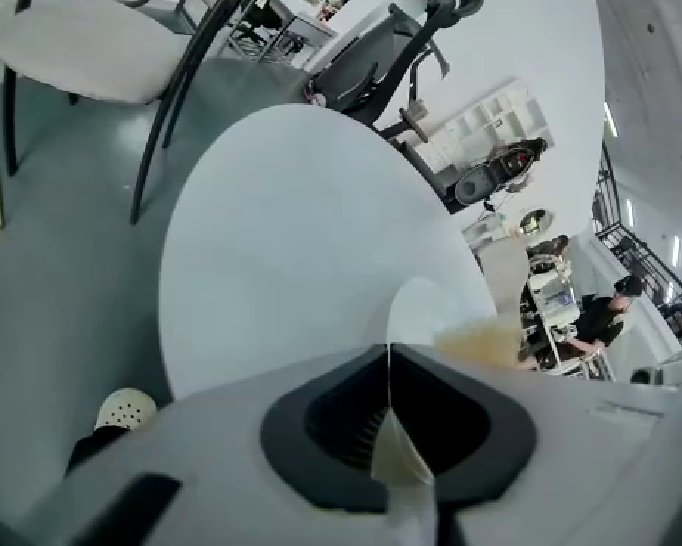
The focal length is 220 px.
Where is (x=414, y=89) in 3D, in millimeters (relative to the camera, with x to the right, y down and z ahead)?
(508, -1399, 1300)

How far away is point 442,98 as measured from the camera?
74.73 inches

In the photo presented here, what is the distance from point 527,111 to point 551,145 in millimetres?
529

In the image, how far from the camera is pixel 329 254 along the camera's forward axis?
149 millimetres

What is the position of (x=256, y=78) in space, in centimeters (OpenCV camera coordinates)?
(-62.2, -123.0, 114.1)

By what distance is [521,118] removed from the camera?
5.418 feet

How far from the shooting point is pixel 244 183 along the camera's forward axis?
0.386 ft

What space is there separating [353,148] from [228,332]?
8.41 inches

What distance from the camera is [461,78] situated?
1.684 m

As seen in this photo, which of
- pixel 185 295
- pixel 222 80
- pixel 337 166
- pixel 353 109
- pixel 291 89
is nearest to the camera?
pixel 185 295

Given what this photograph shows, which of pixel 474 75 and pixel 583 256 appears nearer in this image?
pixel 474 75

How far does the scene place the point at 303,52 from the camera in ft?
4.959

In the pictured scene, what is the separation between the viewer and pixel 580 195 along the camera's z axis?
6.010ft

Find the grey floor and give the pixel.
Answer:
(39, 306)

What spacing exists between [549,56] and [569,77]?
0.339 m

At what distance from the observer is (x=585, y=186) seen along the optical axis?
1.735 meters

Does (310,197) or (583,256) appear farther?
(583,256)

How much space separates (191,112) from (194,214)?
1120mm
